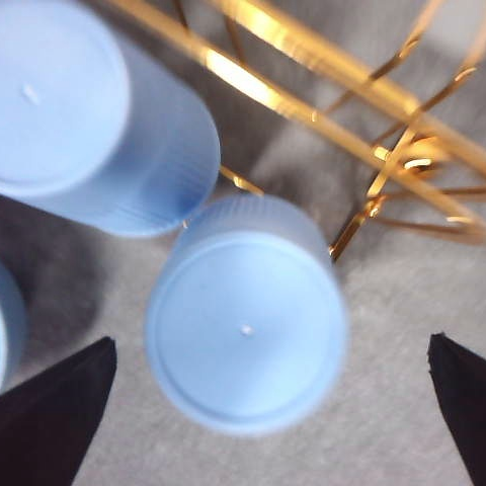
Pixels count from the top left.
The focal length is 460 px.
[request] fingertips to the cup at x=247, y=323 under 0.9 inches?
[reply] Yes.
